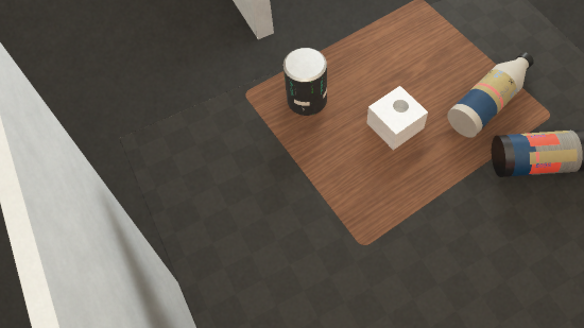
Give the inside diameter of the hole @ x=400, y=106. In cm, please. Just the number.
2.8
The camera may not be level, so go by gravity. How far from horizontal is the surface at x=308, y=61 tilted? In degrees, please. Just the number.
0
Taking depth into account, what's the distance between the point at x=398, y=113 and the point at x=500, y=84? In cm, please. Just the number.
18.9
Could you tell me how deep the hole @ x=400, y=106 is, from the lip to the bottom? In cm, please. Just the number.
2.5
